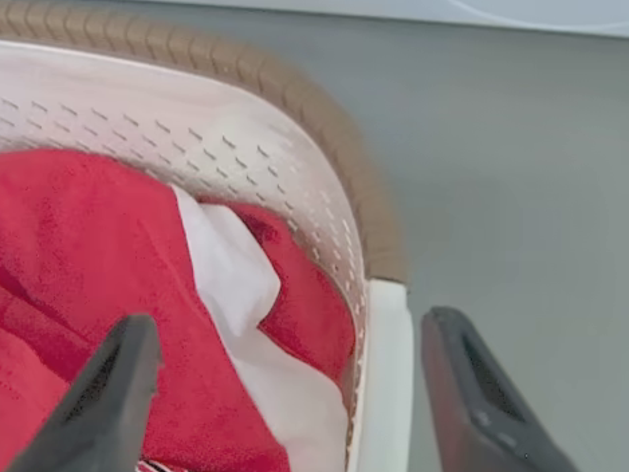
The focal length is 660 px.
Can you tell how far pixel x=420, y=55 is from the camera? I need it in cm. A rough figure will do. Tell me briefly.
Along the camera's viewing axis, pixel x=420, y=55 is 33 cm out.
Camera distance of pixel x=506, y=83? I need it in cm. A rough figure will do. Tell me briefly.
Along the camera's viewing axis, pixel x=506, y=83 is 32 cm out.
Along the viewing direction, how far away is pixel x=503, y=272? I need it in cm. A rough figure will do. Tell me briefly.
Pixel x=503, y=272 is at a depth of 31 cm.
